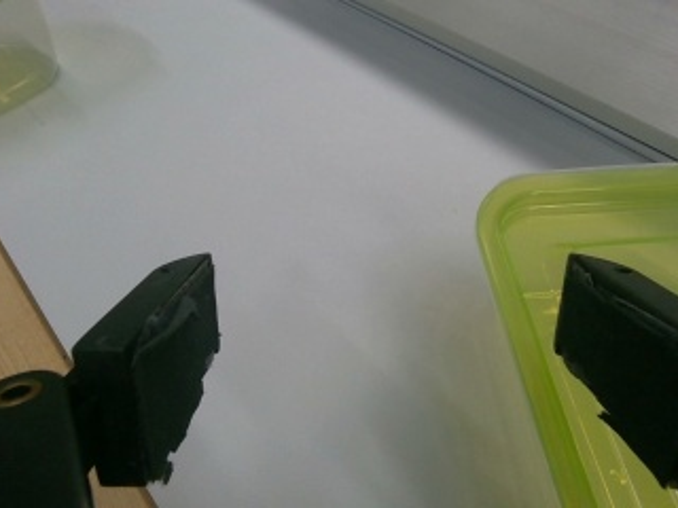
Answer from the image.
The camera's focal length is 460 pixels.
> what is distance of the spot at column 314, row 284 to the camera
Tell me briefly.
Around 0.186 m.
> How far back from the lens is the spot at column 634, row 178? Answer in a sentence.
The spot at column 634, row 178 sits about 0.151 m away.
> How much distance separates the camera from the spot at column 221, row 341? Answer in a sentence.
It's about 0.173 m away.
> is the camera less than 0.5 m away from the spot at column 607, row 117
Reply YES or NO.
YES
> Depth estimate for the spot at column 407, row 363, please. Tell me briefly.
About 0.165 m from the camera.
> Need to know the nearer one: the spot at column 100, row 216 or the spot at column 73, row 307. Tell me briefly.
the spot at column 73, row 307
